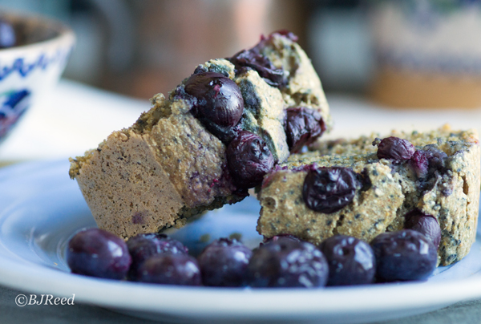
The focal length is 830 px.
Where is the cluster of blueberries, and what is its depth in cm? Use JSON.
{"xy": [262, 259], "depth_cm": 16.5}
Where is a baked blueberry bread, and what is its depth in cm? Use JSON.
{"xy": [206, 139], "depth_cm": 19.2}
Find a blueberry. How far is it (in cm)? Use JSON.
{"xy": [287, 265], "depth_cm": 16.2}
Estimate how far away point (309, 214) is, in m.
0.188
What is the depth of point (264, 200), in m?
0.189
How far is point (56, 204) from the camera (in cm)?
23.3
